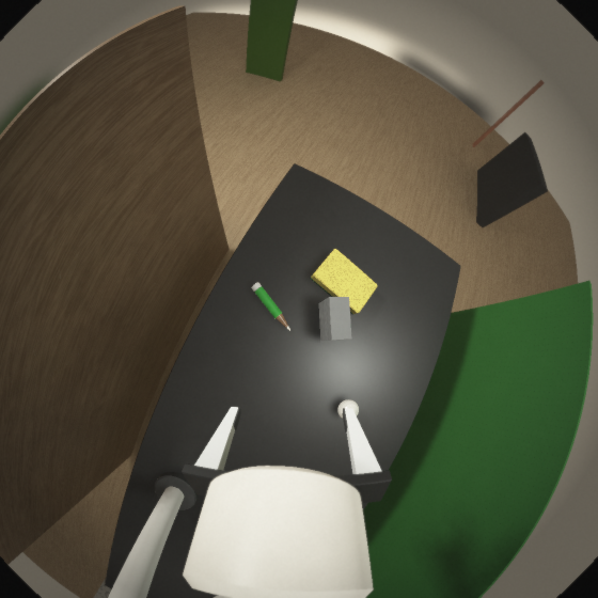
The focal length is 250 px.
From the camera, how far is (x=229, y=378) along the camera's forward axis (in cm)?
41.6

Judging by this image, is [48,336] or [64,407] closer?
[48,336]

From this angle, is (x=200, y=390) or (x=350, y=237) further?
(x=350, y=237)

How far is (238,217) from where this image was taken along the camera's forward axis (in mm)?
1457

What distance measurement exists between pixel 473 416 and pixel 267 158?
6.103 ft

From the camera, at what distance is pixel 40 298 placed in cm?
27.2

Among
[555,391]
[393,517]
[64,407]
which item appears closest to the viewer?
[555,391]

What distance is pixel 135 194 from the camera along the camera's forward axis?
0.43 meters

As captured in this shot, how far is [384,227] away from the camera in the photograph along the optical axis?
1.728ft

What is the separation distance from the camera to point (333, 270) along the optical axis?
0.45m

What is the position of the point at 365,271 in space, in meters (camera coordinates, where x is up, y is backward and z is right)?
(0.057, -0.498, 0.139)

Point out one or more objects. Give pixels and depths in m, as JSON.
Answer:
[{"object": "box", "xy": [335, 318], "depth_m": 0.395}, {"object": "ball", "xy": [348, 405], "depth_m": 0.410}, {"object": "marker", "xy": [269, 303], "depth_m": 0.435}, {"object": "sponge", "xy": [344, 281], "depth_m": 0.454}]

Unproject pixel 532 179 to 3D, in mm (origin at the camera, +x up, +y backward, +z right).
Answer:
(958, -1161, 1877)

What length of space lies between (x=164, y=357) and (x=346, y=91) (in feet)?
9.47

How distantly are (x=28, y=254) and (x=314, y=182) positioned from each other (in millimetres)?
594

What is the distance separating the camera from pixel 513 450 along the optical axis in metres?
0.33

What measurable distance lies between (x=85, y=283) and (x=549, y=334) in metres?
1.10

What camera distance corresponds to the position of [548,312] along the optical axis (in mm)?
398
